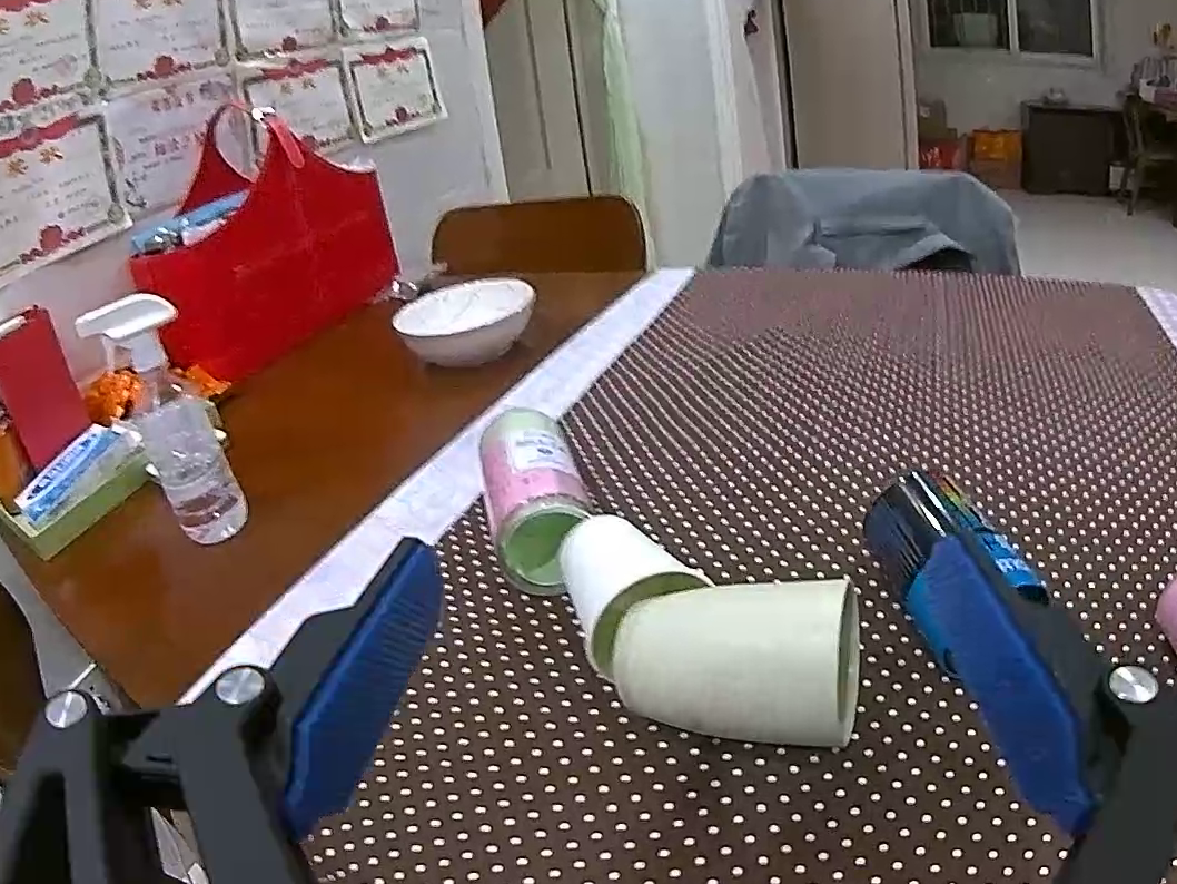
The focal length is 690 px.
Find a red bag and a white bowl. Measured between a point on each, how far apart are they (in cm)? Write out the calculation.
Red bag: pixel (308, 249), depth ≈ 89.1 cm
White bowl: pixel (451, 334), depth ≈ 70.2 cm
Difference across the image ≈ 32.9 cm
Depth difference = 89.1 - 70.2 = 18.9 cm
Distance = sqrt(difference across the image^2 + depth difference^2) = sqrt(32.9^2 + 18.9^2) = 37.9 cm
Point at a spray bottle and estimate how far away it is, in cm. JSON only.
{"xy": [172, 420], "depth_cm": 44.6}
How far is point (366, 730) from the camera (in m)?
0.079
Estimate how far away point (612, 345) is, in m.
0.746
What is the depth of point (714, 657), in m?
0.264
